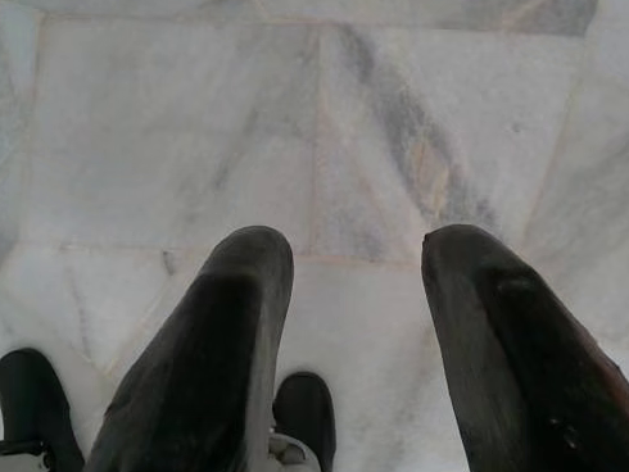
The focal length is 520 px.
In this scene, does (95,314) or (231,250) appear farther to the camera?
(95,314)

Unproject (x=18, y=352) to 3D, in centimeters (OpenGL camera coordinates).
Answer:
(-36.5, -14.3, -66.1)

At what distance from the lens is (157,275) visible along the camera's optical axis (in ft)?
2.182

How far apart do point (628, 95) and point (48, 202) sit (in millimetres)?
773

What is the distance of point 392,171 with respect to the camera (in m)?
0.659

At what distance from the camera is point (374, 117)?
667mm

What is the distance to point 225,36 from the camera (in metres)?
0.689

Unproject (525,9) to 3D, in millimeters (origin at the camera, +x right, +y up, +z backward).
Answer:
(286, 306, -670)

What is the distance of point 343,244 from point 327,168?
0.100 metres

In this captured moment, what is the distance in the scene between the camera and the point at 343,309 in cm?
64.6

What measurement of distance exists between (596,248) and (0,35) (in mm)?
838

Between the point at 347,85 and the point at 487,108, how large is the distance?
186 millimetres

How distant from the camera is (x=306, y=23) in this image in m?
0.684

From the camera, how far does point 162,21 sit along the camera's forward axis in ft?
2.284

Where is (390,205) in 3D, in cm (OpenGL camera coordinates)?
(9.8, 3.8, -65.5)

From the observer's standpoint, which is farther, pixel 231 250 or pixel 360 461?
pixel 360 461

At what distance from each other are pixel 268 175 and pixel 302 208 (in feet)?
0.202

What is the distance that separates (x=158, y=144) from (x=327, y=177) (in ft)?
0.745

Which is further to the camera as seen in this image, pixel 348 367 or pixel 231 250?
pixel 348 367

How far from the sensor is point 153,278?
66.5 cm

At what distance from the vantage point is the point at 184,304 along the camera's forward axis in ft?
0.265
